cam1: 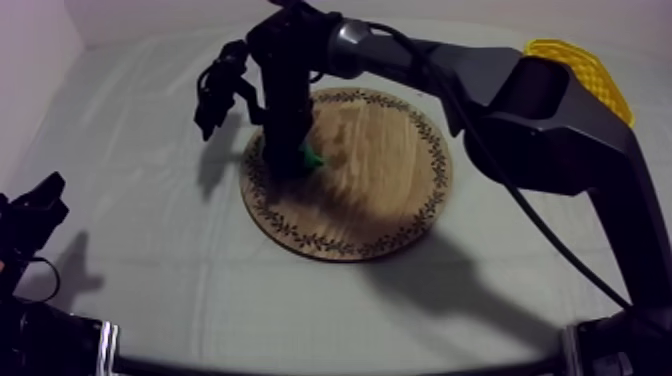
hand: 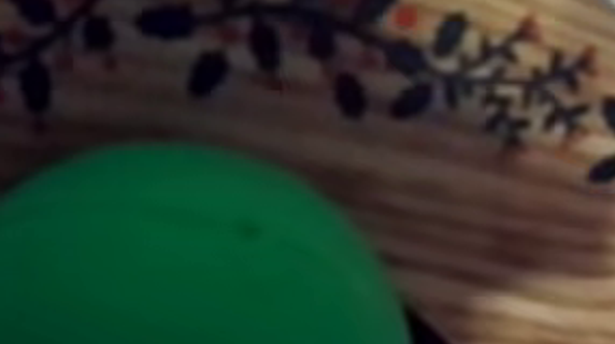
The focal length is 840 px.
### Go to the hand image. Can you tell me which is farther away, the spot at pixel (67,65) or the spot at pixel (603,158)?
The spot at pixel (603,158).

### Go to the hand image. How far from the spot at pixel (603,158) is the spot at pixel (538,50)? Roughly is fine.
Roughly 25 mm.

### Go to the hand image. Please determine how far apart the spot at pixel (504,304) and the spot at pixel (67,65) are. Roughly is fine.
Roughly 88 mm.

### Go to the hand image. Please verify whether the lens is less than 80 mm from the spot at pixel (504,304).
Nope.

